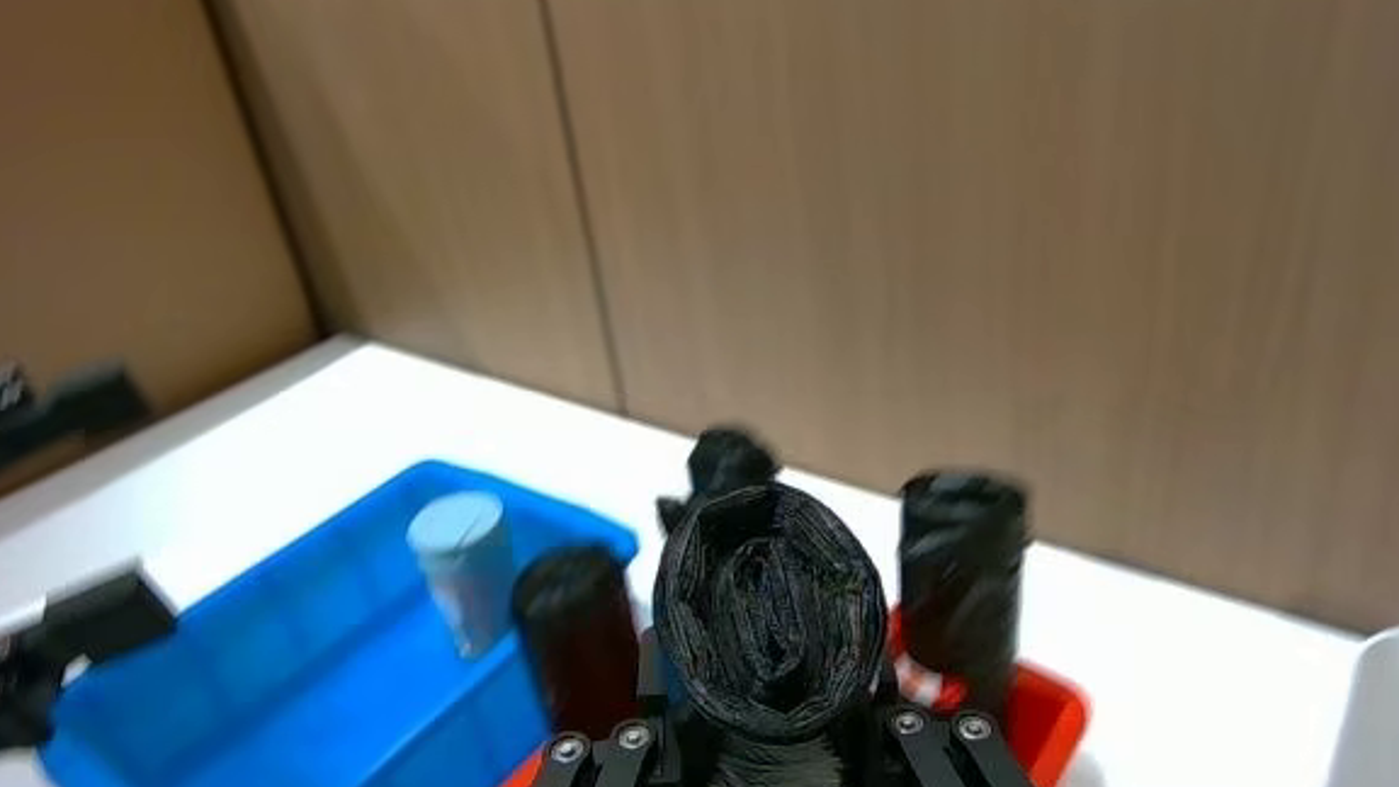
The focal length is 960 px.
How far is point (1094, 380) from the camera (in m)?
0.499
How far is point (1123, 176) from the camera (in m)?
0.444
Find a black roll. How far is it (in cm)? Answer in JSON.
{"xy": [569, 593], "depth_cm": 31.9}
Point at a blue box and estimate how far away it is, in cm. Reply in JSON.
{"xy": [285, 754], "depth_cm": 48.1}
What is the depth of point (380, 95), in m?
0.738
